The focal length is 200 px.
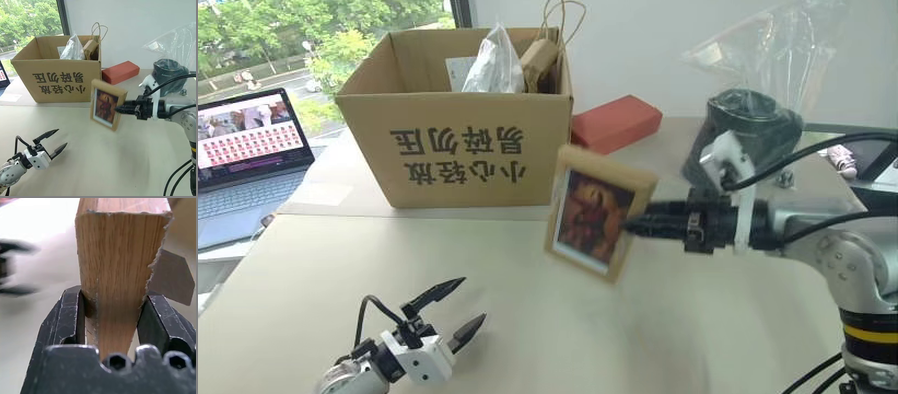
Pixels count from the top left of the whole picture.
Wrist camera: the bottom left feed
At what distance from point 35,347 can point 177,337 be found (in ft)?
0.15

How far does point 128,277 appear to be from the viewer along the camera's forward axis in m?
0.07

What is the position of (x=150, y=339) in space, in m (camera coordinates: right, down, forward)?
(0.021, 0.017, 0.078)

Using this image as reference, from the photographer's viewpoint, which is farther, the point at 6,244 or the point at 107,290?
the point at 6,244

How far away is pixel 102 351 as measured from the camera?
12.0cm

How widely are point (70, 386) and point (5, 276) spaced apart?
31.2 centimetres

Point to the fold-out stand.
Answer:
[172, 277]

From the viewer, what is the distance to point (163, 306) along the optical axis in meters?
0.08

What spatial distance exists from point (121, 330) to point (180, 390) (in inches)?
2.15

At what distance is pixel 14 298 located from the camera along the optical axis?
339 millimetres

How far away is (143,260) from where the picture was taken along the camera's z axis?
66 mm

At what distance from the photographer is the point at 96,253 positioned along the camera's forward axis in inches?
2.58

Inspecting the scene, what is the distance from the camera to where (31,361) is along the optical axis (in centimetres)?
6.0

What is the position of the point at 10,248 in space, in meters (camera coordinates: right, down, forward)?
(-0.139, -0.075, 0.306)

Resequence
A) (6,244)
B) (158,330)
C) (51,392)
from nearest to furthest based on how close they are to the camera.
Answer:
(51,392)
(158,330)
(6,244)

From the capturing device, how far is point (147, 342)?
8.2cm

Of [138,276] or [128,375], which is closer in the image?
[128,375]
